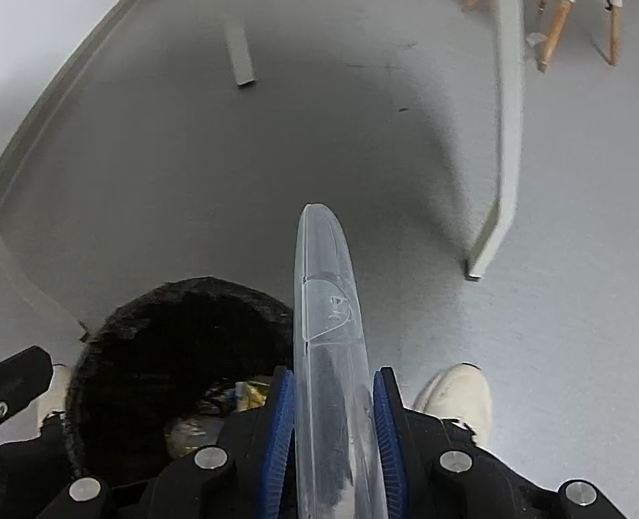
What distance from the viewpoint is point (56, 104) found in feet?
3.16

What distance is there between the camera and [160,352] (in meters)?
0.41

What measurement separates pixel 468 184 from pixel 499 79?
0.43 metres

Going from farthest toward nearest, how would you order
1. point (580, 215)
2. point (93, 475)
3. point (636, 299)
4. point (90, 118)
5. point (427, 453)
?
1. point (90, 118)
2. point (580, 215)
3. point (636, 299)
4. point (93, 475)
5. point (427, 453)

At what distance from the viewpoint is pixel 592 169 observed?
742 millimetres

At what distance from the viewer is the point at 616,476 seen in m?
0.45

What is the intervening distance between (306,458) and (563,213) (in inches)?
29.69

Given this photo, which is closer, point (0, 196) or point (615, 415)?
point (615, 415)

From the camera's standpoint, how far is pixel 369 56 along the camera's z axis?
0.95 m

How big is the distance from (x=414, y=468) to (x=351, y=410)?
0.05m

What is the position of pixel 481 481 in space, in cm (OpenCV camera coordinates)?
(3.1, 4.3, 6.9)

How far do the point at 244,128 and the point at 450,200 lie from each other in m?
0.44

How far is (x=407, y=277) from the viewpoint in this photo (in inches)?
25.18

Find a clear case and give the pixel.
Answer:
(328, 353)

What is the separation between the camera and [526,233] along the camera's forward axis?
2.196 ft

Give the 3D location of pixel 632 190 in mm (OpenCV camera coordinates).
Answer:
(683, -163, 713)

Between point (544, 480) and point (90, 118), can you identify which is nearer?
point (544, 480)

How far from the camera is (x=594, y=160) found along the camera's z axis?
75.6 centimetres
